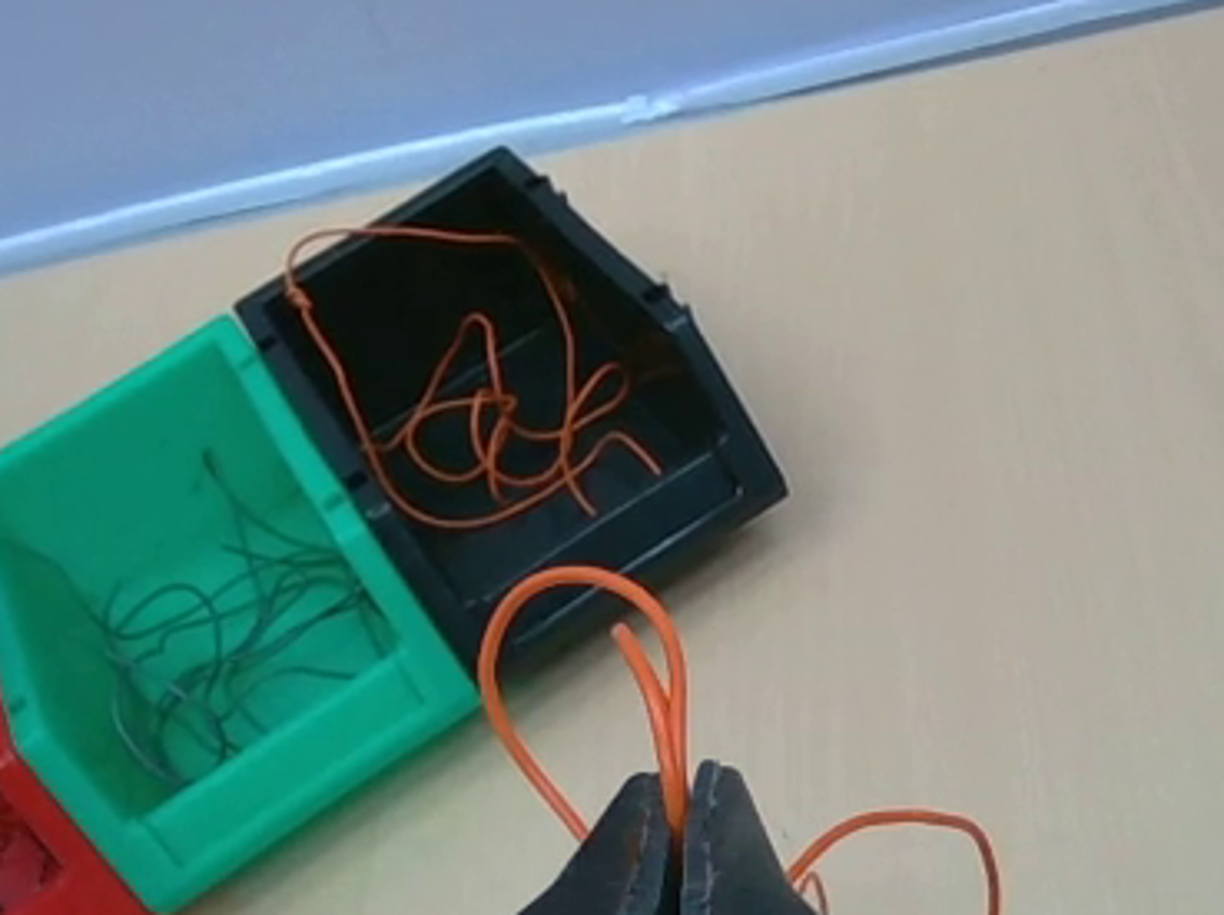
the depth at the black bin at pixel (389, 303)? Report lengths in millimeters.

503 mm.

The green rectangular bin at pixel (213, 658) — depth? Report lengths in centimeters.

48.6 cm.

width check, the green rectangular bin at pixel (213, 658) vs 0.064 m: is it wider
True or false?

True.

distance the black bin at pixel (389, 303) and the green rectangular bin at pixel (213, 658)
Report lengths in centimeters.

15.0 cm.

